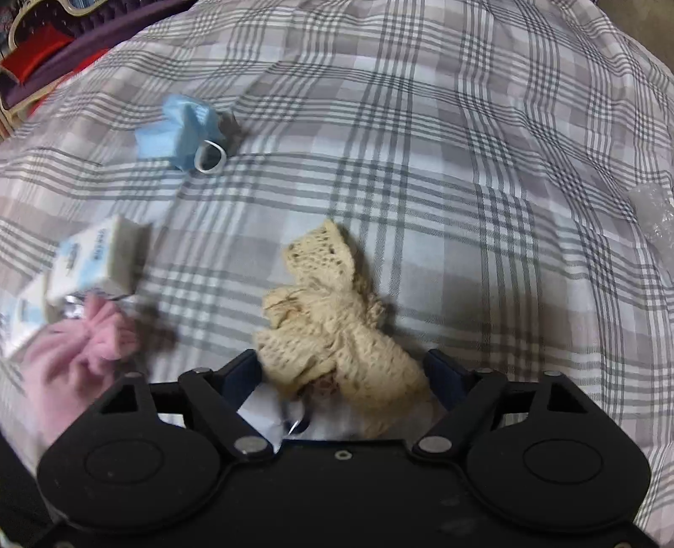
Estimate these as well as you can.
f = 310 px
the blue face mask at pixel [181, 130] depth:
16.5 cm
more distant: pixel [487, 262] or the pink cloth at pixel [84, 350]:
pixel [487, 262]
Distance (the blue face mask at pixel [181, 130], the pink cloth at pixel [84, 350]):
14.2 cm
